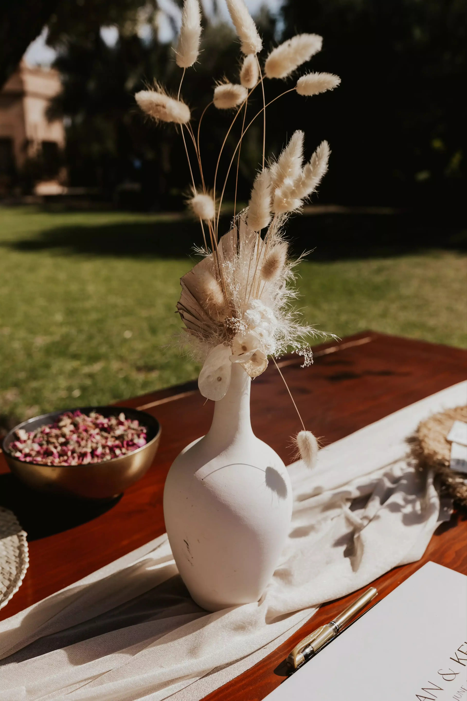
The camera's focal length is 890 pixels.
The longest measurement of the white ceramic vase is around twenty-three centimetres.
The white ceramic vase at x=227, y=506 and the gold pen at x=327, y=631 are fifteen centimetres apart.
The white ceramic vase has a width of twelve centimetres.
The gold pen lies at roughly eighty-four centimetres from the camera.
